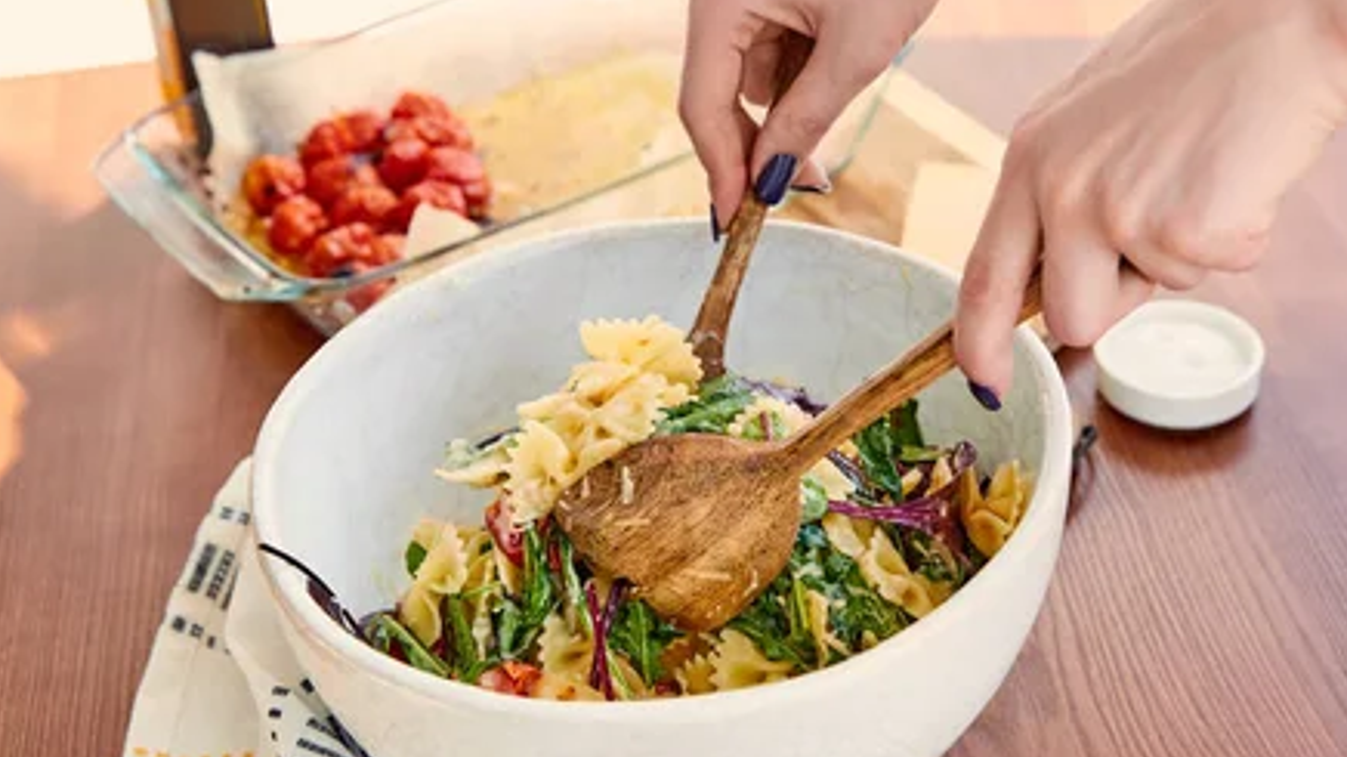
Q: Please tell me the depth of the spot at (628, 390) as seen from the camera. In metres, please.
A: Looks like 1.11 meters.
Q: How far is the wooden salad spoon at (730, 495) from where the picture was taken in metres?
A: I'd estimate 1.06 meters.
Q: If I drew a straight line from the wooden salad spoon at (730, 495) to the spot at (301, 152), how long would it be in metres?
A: About 0.46 meters.
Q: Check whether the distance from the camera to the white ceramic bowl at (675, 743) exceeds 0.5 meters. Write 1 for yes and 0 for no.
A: 1
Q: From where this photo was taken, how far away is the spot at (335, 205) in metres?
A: Estimated at 1.40 meters.
